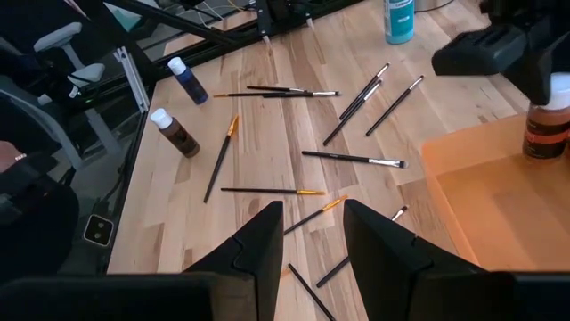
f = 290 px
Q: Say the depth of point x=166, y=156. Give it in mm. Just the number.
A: 552
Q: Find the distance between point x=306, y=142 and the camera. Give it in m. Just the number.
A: 0.459
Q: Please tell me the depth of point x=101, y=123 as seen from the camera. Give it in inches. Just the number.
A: 30.7
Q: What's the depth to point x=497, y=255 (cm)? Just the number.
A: 29.3
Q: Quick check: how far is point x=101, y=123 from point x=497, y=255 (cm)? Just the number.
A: 89.4
